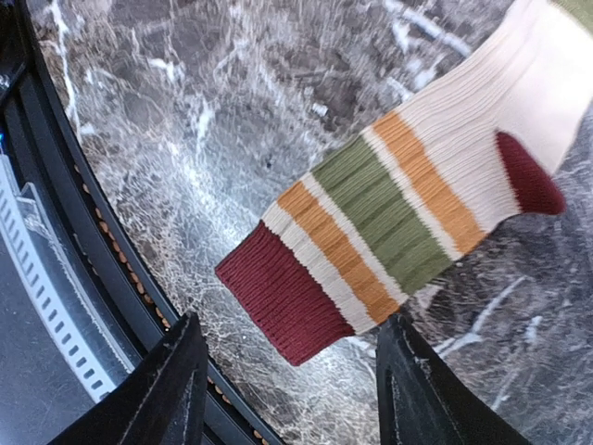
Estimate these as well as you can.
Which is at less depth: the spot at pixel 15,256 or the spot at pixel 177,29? The spot at pixel 177,29
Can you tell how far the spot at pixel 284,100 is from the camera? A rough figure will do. 16 cm
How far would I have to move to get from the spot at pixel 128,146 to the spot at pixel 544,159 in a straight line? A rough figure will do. 25 cm
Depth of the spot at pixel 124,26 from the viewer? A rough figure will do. 18 cm
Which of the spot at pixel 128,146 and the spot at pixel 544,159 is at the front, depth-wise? The spot at pixel 544,159
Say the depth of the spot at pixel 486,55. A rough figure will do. 13 cm
